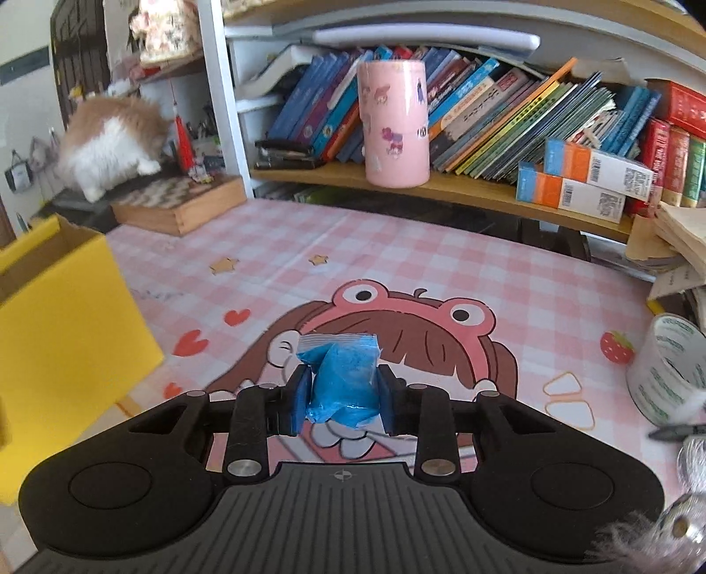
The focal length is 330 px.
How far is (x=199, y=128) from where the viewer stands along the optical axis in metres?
0.762

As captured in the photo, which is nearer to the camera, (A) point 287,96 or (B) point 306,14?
(B) point 306,14

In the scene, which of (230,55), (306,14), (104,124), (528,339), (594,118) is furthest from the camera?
(104,124)

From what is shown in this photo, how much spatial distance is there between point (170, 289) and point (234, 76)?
0.410 m

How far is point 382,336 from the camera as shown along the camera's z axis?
0.250 m

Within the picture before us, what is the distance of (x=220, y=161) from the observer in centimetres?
65.0

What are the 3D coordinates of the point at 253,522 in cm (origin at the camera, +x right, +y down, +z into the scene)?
(-1.4, 3.7, 4.3)

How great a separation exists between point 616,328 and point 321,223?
0.366 metres

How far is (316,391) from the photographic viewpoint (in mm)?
117

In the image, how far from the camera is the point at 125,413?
7.89 inches

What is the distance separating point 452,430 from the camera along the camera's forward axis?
0.223ft

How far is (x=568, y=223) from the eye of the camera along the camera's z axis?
32.1cm

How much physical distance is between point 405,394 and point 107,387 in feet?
0.753

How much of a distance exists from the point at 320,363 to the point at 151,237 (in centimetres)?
46.6

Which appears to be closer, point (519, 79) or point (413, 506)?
point (413, 506)

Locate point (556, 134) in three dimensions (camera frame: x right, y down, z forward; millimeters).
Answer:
(273, -202, 317)

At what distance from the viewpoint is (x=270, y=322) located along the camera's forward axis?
27.4 cm

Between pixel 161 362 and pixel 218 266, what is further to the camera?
pixel 218 266

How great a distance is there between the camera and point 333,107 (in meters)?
0.467

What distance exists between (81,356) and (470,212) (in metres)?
0.506

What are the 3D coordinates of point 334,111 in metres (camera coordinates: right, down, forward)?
(-0.011, -0.291, 0.470)

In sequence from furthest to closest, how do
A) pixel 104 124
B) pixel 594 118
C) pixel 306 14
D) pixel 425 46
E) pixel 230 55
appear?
pixel 104 124
pixel 230 55
pixel 306 14
pixel 425 46
pixel 594 118

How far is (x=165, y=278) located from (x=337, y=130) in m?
0.346
